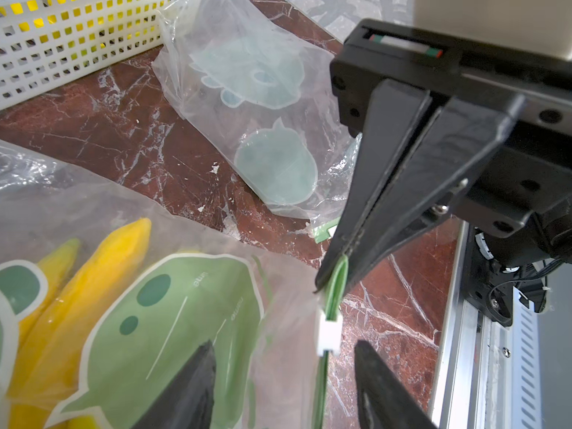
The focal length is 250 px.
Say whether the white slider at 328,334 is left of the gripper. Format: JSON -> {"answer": false}
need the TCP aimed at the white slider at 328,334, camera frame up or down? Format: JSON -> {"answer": "up"}
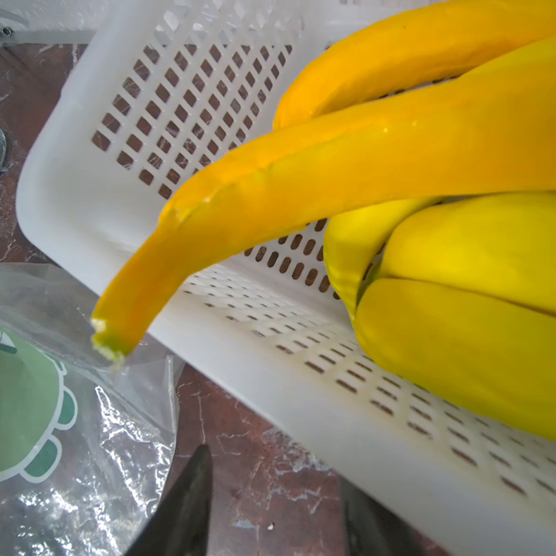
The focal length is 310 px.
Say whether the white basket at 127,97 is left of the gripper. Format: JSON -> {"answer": true}
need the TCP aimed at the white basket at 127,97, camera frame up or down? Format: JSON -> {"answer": "up"}
